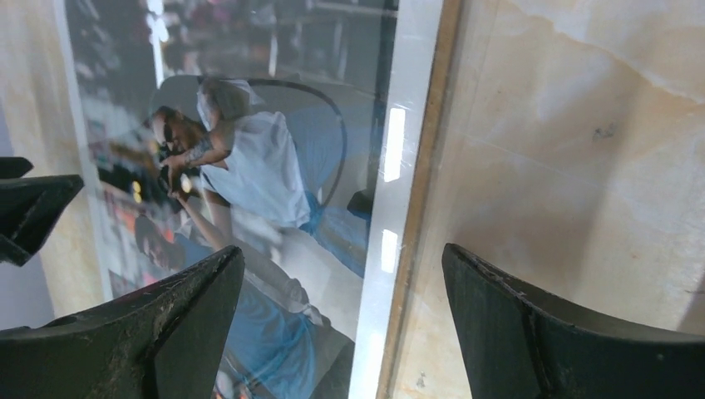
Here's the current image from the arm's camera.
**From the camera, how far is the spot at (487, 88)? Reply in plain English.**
Maybe 12.6 cm.

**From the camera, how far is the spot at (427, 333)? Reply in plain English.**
Maybe 16.4 cm.

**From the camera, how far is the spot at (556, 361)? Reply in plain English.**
Maybe 6.9 cm.

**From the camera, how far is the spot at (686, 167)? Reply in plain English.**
Maybe 10.2 cm.

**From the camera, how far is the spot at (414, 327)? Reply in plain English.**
Maybe 16.6 cm.

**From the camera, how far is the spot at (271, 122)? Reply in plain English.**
Maybe 18.0 cm.

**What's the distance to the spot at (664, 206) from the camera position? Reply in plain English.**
Depth: 10.7 cm.

